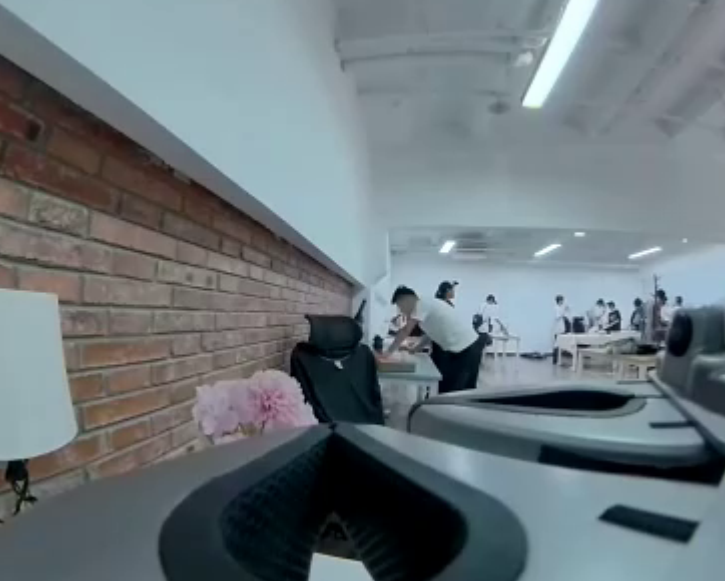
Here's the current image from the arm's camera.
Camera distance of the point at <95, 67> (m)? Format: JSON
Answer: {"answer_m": 0.25}
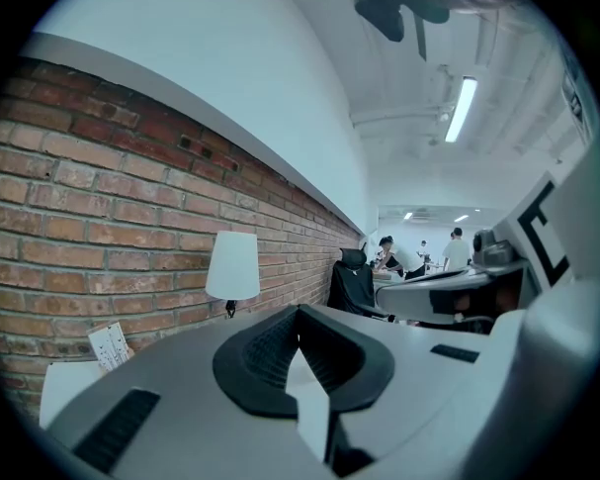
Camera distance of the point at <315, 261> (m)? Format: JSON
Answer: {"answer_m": 1.15}
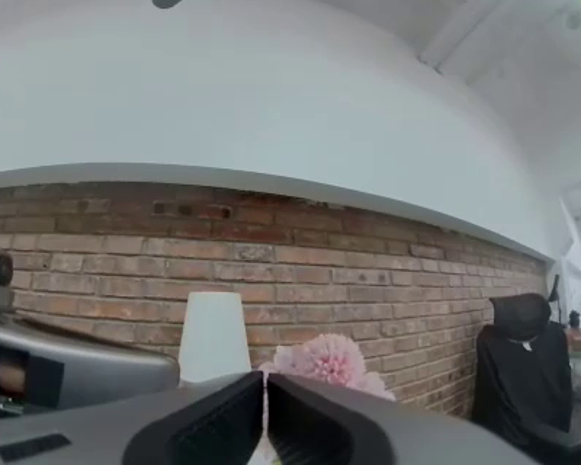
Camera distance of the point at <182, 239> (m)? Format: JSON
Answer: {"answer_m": 0.56}
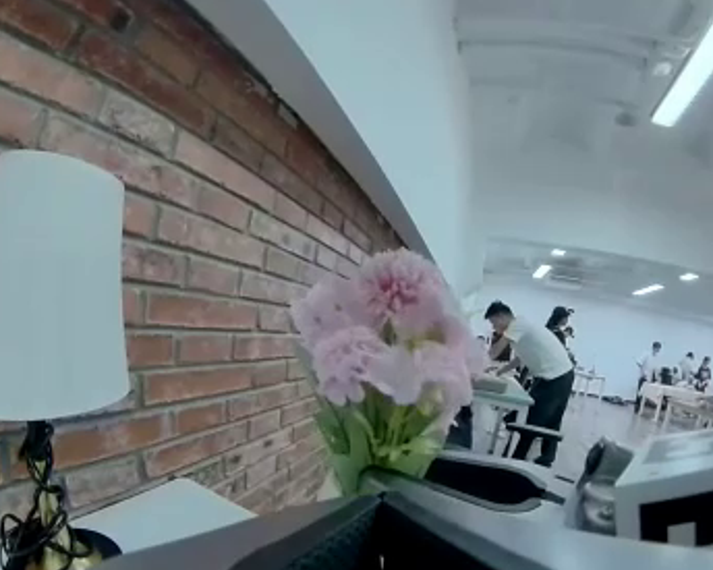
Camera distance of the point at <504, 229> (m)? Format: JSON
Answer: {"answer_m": 3.02}
